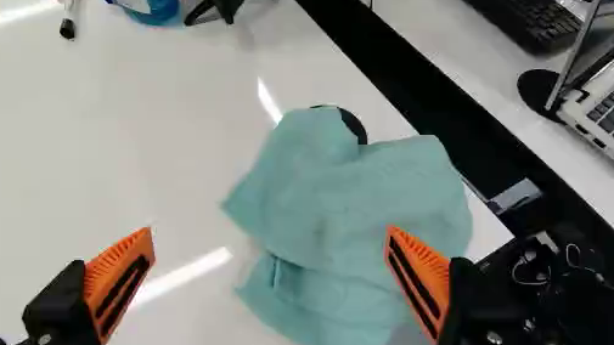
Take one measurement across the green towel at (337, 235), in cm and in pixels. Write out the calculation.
Physical size ≈ 20.6 cm
Edges: (274, 327), (403, 140)
Size in the image = √((403 − 274)² + (327 − 140)²) = 227 px
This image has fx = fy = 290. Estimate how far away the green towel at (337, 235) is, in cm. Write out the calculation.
Depth = focal length × physical size ÷ size in the image = 290 × 20.6 ÷ 227 = 26.3 cm
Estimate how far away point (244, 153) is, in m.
0.327
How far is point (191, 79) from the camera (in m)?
0.382
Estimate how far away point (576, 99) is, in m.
0.334
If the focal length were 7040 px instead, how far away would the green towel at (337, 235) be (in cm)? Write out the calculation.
Depth = focal length × physical size ÷ size in the image = 7040 × 20.6 ÷ 227 = 638.9 cm
